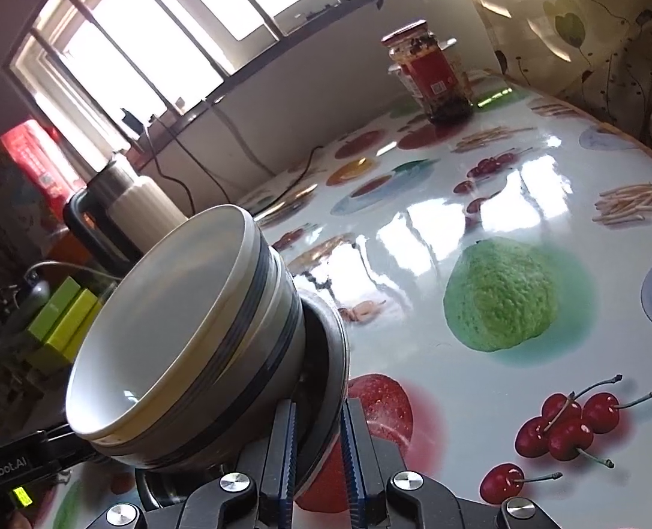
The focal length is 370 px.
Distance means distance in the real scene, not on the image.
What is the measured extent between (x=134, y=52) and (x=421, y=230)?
754mm

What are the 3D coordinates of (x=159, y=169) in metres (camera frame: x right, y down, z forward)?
(-0.384, -0.231, 0.781)

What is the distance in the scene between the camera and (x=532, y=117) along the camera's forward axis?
324 millimetres

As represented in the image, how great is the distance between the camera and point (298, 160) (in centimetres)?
73.6

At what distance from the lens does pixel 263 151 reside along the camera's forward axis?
29.24 inches

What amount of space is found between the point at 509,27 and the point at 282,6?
1.449 feet

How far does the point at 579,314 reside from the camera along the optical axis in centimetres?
15.3

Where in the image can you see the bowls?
[193, 338]

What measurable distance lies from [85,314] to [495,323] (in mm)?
727

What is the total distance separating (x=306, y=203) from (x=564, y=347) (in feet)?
1.30

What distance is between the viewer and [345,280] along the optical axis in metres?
0.30

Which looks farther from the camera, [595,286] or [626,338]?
[595,286]

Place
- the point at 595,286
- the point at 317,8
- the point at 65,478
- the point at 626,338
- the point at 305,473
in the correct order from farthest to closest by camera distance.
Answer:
the point at 317,8, the point at 65,478, the point at 595,286, the point at 626,338, the point at 305,473

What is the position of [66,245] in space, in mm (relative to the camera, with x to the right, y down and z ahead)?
(-567, -60, 668)

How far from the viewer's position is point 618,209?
0.18 m

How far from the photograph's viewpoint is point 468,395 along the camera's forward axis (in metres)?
0.16

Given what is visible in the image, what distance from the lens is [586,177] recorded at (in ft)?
0.71

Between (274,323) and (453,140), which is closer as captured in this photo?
(274,323)
